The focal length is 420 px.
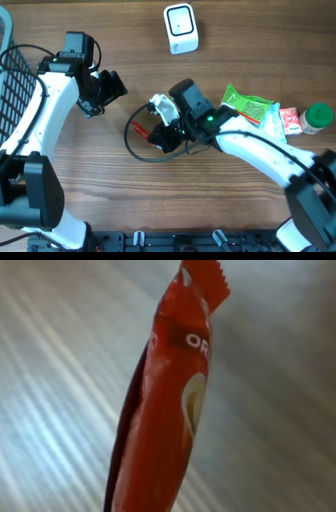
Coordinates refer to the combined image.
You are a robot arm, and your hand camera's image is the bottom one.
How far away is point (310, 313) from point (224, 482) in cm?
7.8

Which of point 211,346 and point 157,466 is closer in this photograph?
point 157,466

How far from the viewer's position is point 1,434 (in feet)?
0.821

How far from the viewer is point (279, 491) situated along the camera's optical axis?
17.2cm

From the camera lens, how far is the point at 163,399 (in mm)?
94

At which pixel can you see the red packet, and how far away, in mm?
[157, 441], 91 mm

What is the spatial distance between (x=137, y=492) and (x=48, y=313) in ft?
0.610

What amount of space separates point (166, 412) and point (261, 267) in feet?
0.401

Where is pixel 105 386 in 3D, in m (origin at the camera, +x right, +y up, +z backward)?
(-0.033, -0.001, -0.220)

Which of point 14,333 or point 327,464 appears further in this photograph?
point 14,333

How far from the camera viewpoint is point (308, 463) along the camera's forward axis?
0.556ft

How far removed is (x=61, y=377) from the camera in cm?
23.5

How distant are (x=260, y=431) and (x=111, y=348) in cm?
8.9

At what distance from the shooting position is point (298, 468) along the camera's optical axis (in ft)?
0.560

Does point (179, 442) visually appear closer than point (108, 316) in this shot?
Yes

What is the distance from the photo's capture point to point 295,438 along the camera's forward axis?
0.174m

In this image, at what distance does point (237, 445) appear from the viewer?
183 mm

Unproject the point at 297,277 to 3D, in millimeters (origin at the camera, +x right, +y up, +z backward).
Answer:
(53, 44, -186)
